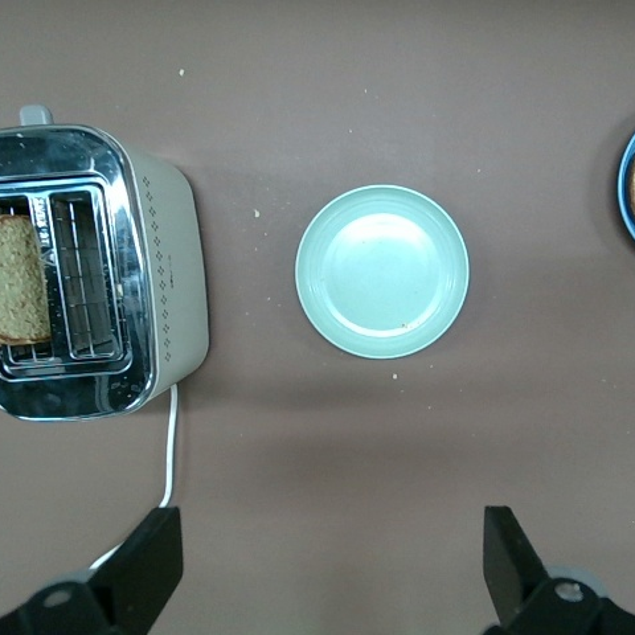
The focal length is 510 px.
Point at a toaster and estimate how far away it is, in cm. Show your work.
Location: (111, 211)
Edge pixels: (58, 124), (108, 414)
Span in pixels = √((108 − 58)² + (414 − 124)²) = 294 px
Physical span ≈ 24.2 cm
Depth = focal length × physical span ÷ span in pixels = 510 × 24.2 ÷ 294 = 42.0 cm
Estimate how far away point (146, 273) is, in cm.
43.0
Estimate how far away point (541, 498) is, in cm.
64.8
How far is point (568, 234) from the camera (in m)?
0.606
